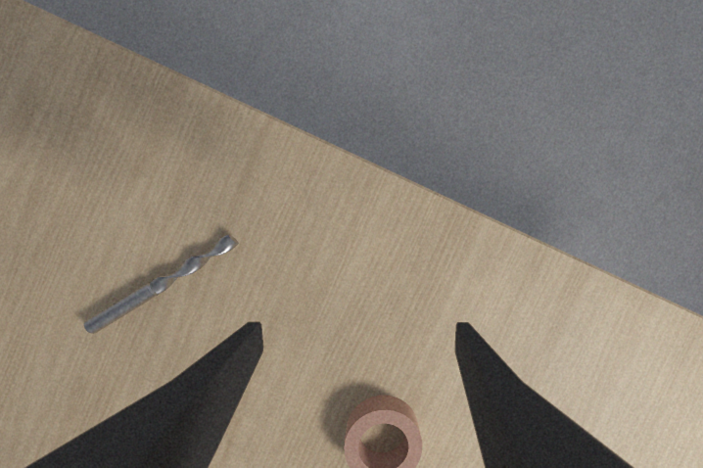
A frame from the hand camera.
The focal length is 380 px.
gripper lateral delta to the drill bit:
13 cm to the left
left or right from the jaws to the spot at [244, 183]:
left
gripper move to the roll of tape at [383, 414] (L/R, U/D, F/B):
1 cm to the right; 10 cm down; 7 cm forward
the drill bit forward offset from the fingertips along the tool axis:
9 cm
fingertip-to-spot at [216, 246] lateral offset:
10 cm to the left
the spot at [244, 183] distance along gripper axis:
12 cm
forward distance from the jaw tips along the tool axis to the spot at [216, 246]:
10 cm
